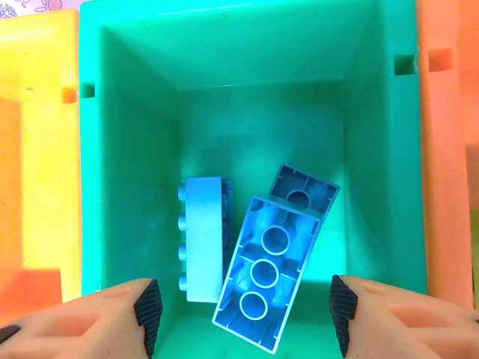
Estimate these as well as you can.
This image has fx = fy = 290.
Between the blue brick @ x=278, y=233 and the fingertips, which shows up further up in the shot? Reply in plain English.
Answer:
In the shot, the blue brick @ x=278, y=233 appears further up.
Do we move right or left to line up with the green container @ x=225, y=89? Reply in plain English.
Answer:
Looks like left.
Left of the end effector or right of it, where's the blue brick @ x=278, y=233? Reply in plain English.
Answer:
Right.
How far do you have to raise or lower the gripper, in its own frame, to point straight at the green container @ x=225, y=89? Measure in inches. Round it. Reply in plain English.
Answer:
Move the gripper 2 inches up.
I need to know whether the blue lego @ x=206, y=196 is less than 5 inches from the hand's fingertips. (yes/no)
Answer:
Yes.
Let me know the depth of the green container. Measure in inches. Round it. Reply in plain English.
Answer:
About 7 inches.
